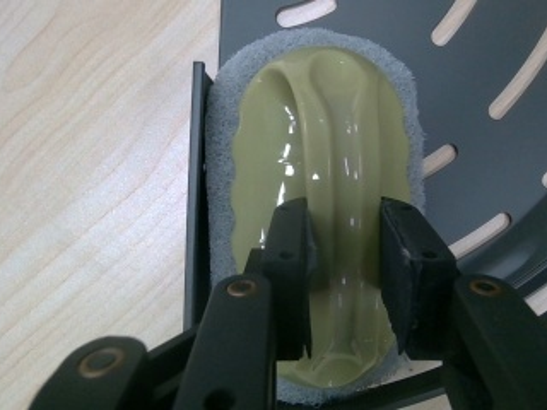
Q: Find which of the spot at pixel (499, 311) and the spot at pixel (522, 142) lies farther from the camera.
A: The spot at pixel (522, 142)
Q: Guess how far the spot at pixel (118, 110) is from the lens. Answer in metres.
A: 0.16 metres
Q: Distance of the spot at pixel (147, 93) from the lens? Answer in metres.
A: 0.16 metres
Q: Assess if the spot at pixel (315, 368) is at a larger distance from the camera than the spot at pixel (94, 320). Answer yes or no.
A: No
